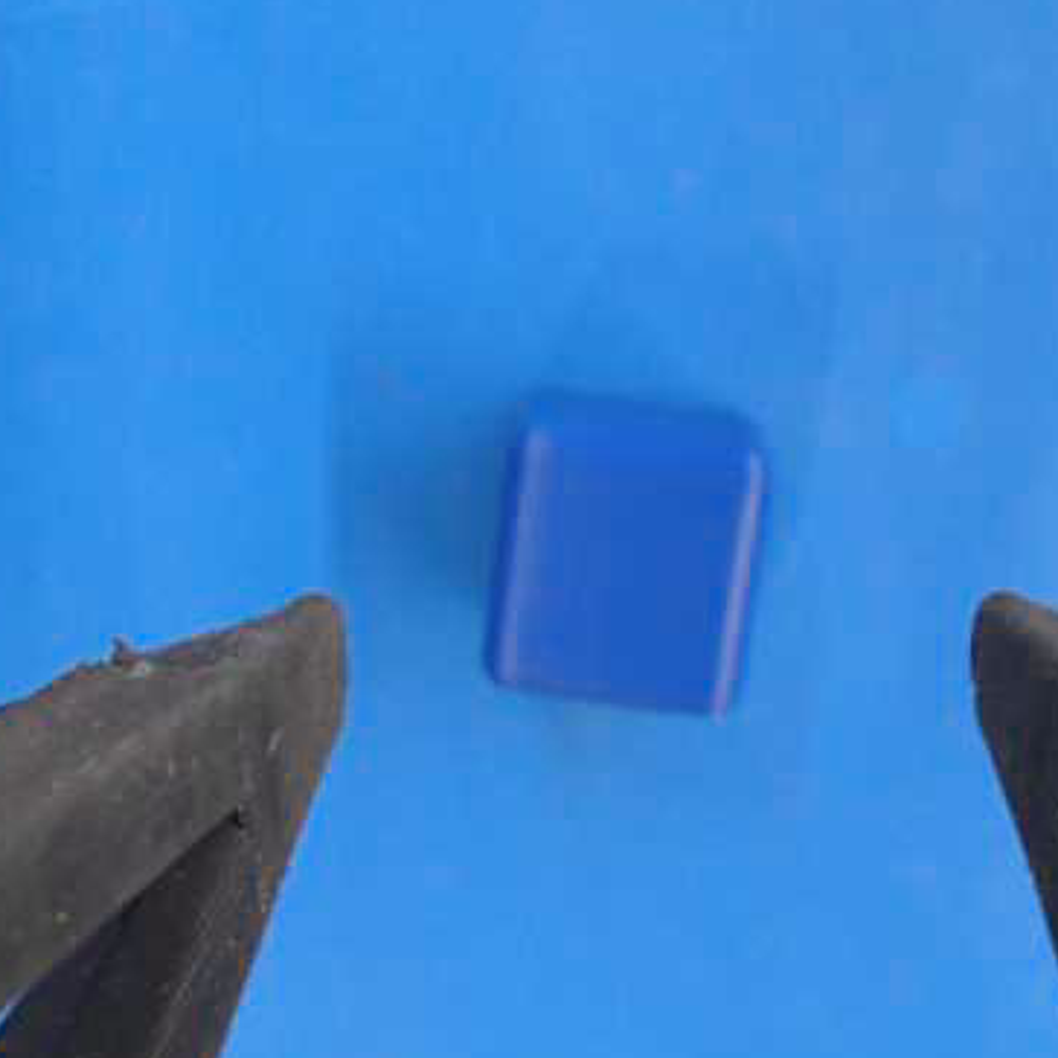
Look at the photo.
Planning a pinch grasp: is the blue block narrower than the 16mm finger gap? no
